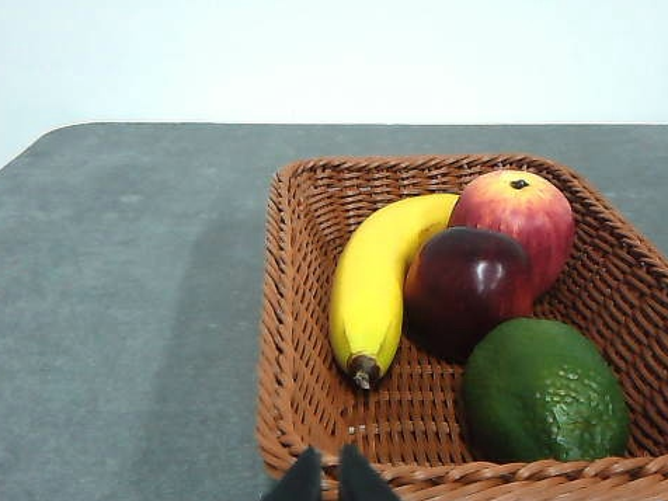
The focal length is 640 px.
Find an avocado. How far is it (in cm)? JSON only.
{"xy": [543, 390], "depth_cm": 23.3}
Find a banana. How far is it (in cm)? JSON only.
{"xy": [372, 282], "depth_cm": 31.9}
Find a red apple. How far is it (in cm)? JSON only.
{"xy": [517, 216], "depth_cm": 33.6}
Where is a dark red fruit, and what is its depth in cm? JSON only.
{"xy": [466, 288], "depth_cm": 30.1}
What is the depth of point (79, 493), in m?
0.267
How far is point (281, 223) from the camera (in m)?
0.344
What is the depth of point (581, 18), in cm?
66.9
